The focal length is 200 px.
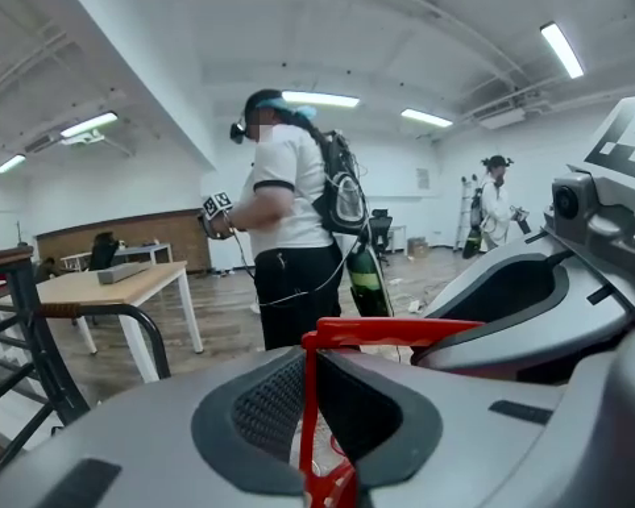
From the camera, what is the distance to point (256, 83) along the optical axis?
7.982 feet

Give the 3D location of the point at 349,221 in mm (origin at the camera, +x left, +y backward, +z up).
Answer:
(-111, -672, 110)

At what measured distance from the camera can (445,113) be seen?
3.387 meters

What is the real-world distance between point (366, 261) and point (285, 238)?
1.037ft

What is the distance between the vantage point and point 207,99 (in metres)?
2.546

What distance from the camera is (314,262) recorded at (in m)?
0.646

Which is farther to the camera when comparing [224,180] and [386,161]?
[386,161]

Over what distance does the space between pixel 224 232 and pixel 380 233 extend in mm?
3567

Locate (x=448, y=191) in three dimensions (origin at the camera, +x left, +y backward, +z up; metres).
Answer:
(-3.481, -4.659, 1.623)

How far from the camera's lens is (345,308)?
2171mm

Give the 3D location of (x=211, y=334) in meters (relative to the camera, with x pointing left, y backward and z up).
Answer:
(0.981, -1.656, -0.769)

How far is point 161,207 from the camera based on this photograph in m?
3.393

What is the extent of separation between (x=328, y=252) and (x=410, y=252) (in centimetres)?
429.6

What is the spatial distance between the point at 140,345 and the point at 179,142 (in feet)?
8.141

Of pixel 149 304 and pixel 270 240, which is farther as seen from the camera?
pixel 149 304

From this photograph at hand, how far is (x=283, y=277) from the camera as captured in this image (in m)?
0.630

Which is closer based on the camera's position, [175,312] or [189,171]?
[175,312]

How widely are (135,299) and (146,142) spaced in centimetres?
442.2

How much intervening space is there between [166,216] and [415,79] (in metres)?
5.448

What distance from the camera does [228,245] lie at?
3.863 m

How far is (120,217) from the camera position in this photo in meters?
3.132

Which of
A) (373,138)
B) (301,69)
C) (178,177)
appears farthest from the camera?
(373,138)

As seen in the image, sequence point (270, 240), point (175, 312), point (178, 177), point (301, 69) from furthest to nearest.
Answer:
point (178, 177)
point (301, 69)
point (175, 312)
point (270, 240)
